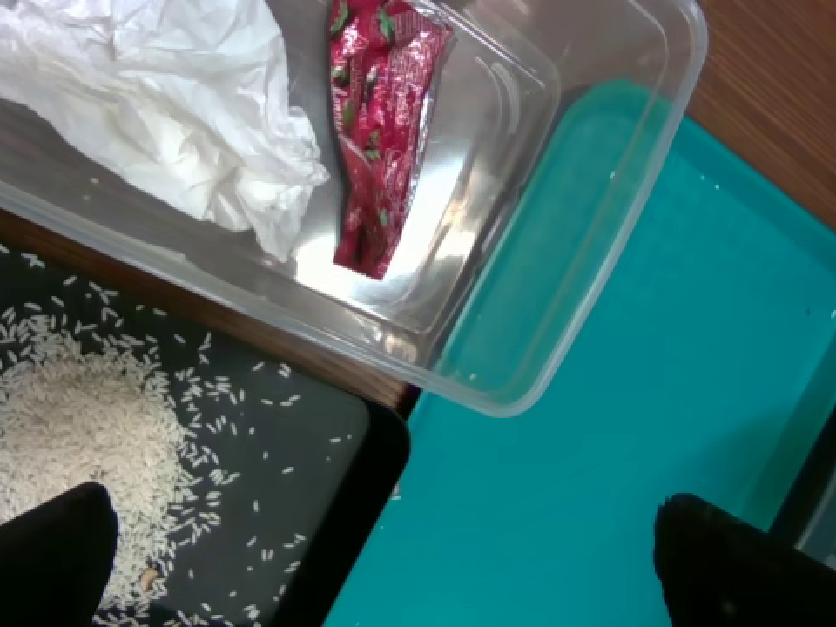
Query: Camera view: the black tray at x=326, y=479 left or right of the gripper?
Result: left
Query: Going 25 centimetres along the direction the fingers point: short of the black tray at x=326, y=479 still? (Y/N)
Result: N
